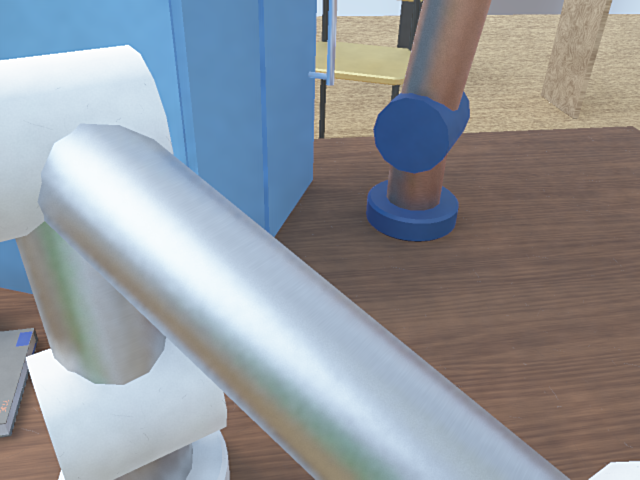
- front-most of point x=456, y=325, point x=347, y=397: Point x=347, y=397.
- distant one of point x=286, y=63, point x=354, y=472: Point x=286, y=63.
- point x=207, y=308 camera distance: 10.0 in.
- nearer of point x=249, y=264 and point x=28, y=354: Point x=249, y=264.
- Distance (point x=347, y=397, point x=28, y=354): 17.5 in.
